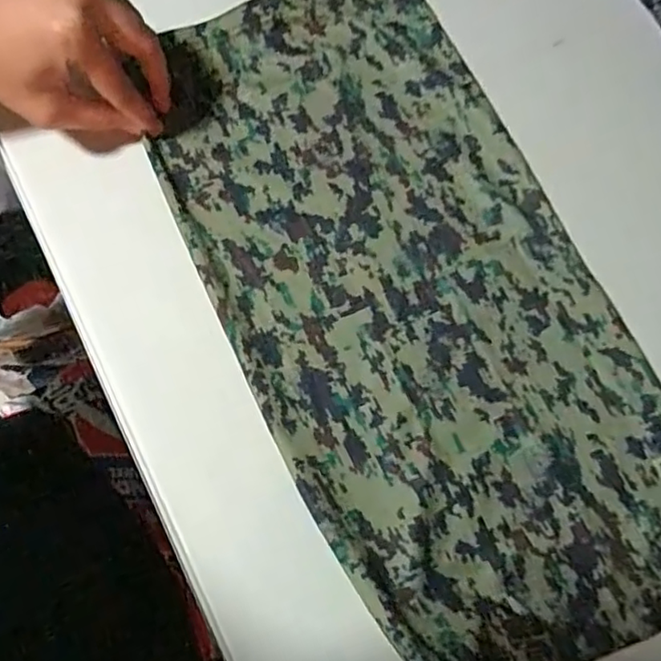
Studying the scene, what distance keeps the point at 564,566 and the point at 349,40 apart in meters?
0.374

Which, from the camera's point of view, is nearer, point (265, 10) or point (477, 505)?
point (477, 505)

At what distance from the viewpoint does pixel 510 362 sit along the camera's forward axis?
0.407 metres

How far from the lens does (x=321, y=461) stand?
36.9cm

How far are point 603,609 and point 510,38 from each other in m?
0.408

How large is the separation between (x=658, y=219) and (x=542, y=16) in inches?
7.22

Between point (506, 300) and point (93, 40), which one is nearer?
point (93, 40)

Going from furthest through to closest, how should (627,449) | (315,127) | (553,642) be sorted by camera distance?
(315,127), (627,449), (553,642)

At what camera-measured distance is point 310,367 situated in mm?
388

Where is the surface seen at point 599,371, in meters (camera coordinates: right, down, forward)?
(0.163, 0.028, 0.412)

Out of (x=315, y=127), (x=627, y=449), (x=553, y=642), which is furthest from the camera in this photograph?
(x=315, y=127)

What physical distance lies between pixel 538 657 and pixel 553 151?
0.377m

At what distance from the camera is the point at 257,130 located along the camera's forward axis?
0.437m

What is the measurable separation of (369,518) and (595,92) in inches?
15.15

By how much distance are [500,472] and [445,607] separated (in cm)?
8.6

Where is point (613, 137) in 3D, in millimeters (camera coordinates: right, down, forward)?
(218, -149, 540)

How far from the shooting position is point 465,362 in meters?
0.402

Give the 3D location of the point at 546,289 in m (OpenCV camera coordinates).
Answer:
(0.135, -0.024, 0.424)

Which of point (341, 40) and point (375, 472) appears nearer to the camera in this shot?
point (375, 472)

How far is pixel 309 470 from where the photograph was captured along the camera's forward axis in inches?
14.25

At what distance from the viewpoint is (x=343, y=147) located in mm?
439

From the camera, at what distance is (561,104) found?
20.94 inches

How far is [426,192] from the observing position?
437 millimetres
